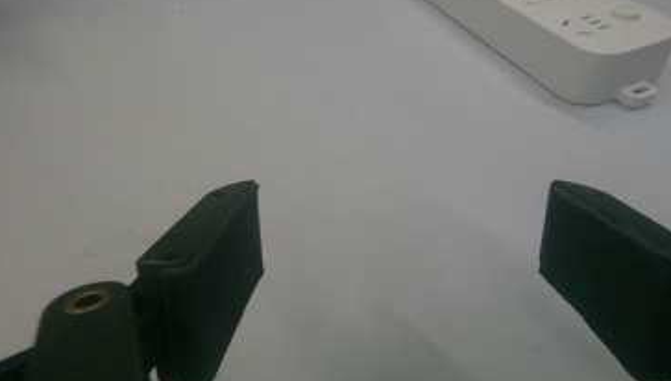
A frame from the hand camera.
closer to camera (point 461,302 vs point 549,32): point 461,302
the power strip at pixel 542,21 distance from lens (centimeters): 21.1
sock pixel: No sock visible
